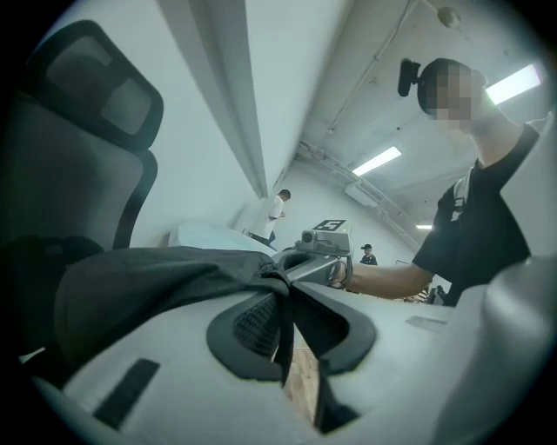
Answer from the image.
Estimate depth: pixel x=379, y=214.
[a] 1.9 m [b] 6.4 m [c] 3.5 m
[c]
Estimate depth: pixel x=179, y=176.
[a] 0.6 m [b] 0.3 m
[a]
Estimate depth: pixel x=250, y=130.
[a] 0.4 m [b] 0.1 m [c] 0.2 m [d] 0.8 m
[d]
